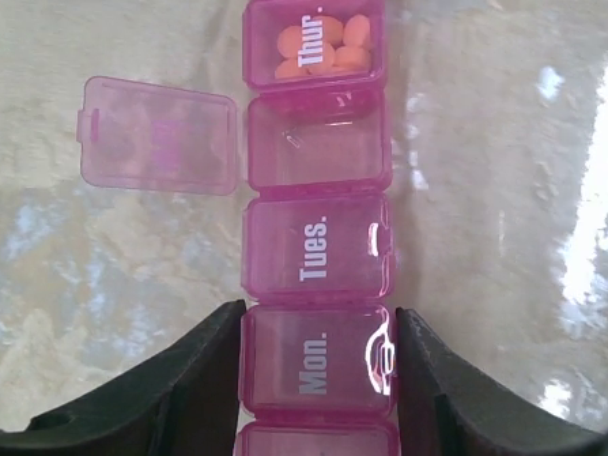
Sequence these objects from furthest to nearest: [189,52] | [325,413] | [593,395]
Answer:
[189,52], [593,395], [325,413]

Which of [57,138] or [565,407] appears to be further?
[57,138]

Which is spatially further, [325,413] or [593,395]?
[593,395]

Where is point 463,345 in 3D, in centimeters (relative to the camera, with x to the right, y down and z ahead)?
(4.8, 3.5, 15.5)

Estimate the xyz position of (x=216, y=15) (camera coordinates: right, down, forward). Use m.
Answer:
(-0.029, -0.070, 0.179)

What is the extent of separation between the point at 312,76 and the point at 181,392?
0.295 ft

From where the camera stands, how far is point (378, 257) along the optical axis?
0.135 metres

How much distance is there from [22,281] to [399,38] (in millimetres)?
156

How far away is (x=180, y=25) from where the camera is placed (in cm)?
18.2

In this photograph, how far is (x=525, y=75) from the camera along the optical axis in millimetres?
152

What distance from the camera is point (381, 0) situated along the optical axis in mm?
141

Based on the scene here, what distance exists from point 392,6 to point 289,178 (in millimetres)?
65

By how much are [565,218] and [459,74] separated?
0.053 meters

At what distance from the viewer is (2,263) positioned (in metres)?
0.200

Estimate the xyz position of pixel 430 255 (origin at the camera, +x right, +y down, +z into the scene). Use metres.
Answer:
(0.038, 0.008, 0.158)

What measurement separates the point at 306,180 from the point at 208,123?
3.4 cm

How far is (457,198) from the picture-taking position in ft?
0.513

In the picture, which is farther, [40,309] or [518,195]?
[40,309]

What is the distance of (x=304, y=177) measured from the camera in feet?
0.488

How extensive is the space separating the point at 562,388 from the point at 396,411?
0.182ft

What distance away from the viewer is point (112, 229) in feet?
0.617

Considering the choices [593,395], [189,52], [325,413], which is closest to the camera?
[325,413]

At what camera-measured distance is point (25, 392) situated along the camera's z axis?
19.7 cm
